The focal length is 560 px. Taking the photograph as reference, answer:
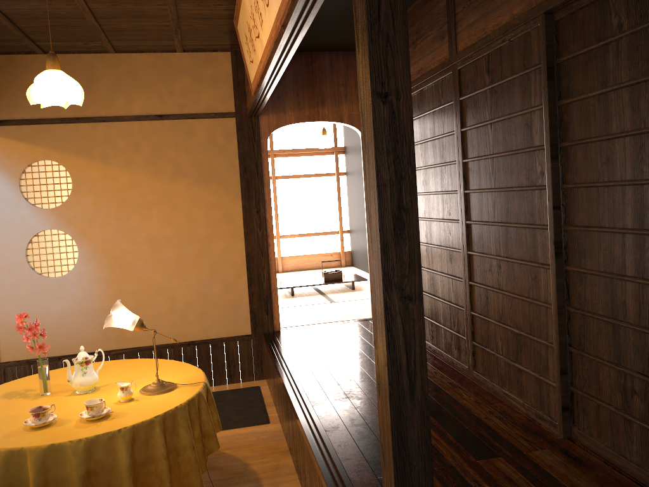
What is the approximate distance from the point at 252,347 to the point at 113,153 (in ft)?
7.02

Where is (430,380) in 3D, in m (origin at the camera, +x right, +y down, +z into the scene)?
(0.68, 0.99, 3.63)

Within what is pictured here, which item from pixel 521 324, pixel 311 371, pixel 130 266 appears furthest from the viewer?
pixel 130 266

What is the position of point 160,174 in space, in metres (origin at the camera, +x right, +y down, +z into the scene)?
(-1.47, -0.47, 5.01)

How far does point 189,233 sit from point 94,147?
1.10 meters

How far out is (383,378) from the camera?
144cm

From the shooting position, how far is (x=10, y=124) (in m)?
4.74

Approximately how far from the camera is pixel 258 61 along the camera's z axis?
3566mm

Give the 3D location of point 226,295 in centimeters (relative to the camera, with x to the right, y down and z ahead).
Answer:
(-90, 63, 517)

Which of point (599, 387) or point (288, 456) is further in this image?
point (288, 456)

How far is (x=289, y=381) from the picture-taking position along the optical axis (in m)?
3.81

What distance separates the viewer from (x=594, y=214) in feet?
8.00

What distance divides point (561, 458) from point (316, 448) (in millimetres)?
1125

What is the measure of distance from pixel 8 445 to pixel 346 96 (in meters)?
3.96

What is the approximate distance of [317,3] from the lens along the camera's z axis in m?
2.25

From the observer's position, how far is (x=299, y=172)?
13844 millimetres

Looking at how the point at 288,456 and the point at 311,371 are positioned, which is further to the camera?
the point at 311,371

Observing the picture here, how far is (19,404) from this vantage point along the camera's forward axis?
9.61 feet

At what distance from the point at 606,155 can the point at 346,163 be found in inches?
290

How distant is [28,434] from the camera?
2512mm

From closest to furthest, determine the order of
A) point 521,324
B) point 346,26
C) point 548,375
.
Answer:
point 548,375
point 521,324
point 346,26

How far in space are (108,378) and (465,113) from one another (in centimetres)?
266

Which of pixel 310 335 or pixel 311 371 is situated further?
pixel 310 335
